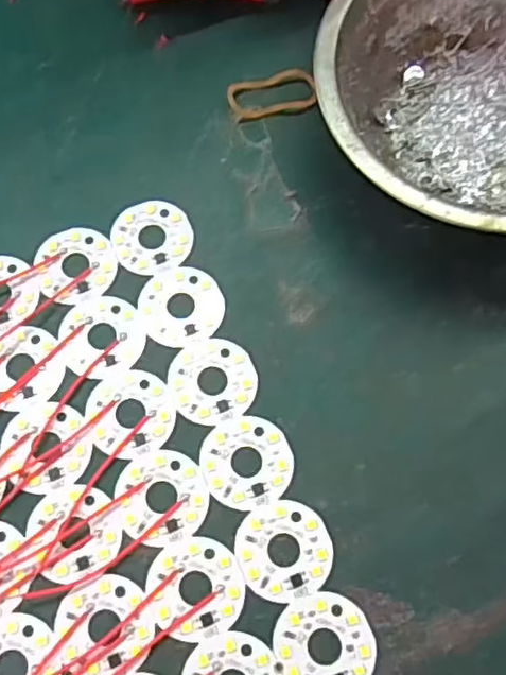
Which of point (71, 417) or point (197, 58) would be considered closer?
point (71, 417)

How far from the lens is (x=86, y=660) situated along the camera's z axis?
20.6 centimetres

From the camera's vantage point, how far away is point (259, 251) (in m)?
0.26

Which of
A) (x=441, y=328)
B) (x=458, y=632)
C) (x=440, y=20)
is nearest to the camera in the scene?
(x=458, y=632)

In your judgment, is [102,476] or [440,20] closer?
[102,476]

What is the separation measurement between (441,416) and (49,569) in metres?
0.14

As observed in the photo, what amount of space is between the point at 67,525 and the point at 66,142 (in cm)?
15.0

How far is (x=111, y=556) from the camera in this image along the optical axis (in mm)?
217

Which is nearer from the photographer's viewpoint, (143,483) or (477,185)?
(143,483)

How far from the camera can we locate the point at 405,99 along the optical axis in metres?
0.28

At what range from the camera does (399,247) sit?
0.26 meters

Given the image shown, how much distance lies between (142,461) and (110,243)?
0.08 meters

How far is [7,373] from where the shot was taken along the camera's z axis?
0.24m

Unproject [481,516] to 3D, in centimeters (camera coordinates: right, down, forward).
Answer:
(7.5, 5.9, 22.5)

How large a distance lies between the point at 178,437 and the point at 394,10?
186mm

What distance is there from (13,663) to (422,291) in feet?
0.62

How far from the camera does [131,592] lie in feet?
0.70

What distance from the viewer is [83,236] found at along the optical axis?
25.5 centimetres

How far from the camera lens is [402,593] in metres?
0.22

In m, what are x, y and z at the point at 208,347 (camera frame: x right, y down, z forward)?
(-0.016, 0.004, 0.241)

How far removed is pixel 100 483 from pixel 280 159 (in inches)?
5.63

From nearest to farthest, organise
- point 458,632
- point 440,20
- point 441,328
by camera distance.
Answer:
point 458,632, point 441,328, point 440,20

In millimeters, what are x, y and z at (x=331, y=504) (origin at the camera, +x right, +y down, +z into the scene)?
(26, 55, 225)
